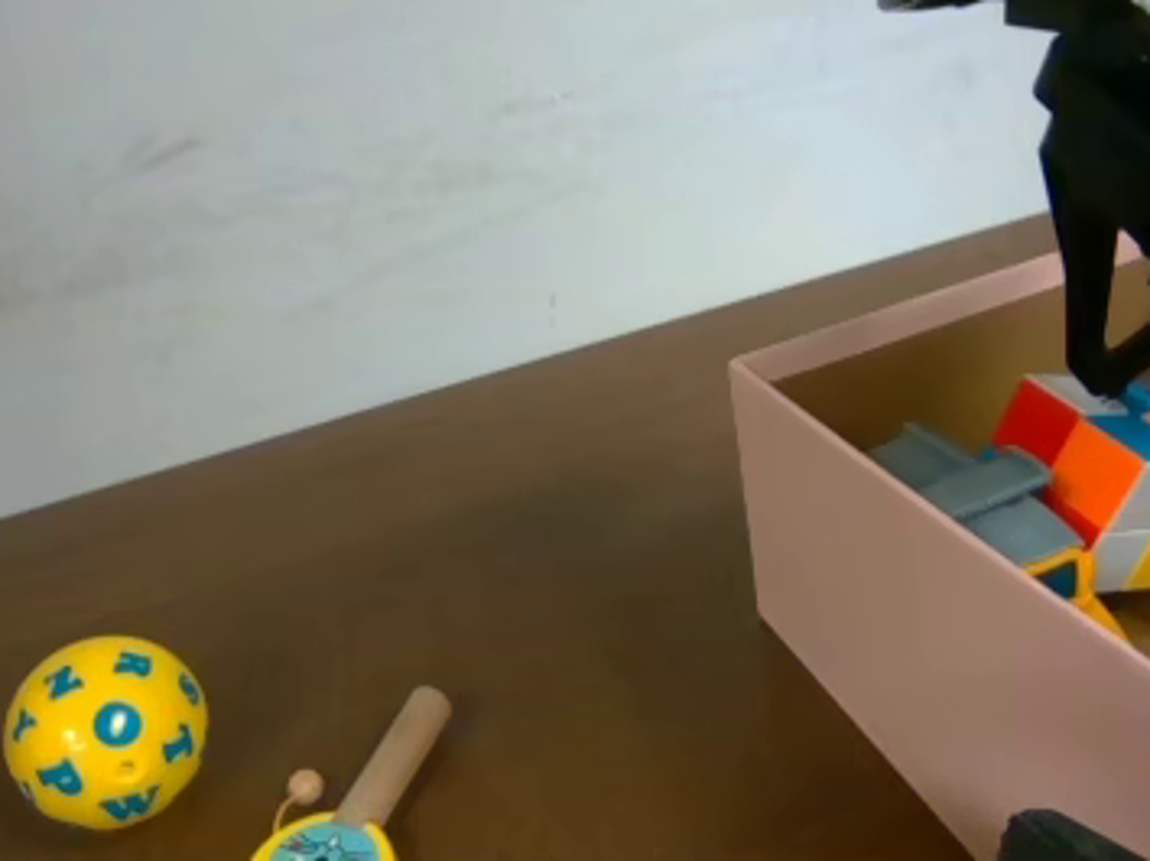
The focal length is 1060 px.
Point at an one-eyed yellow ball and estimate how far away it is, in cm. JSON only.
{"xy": [112, 706], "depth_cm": 33.1}
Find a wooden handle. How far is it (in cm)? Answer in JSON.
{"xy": [401, 755], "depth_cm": 34.7}
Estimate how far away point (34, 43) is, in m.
0.509
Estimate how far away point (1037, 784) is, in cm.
23.7
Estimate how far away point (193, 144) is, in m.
0.544
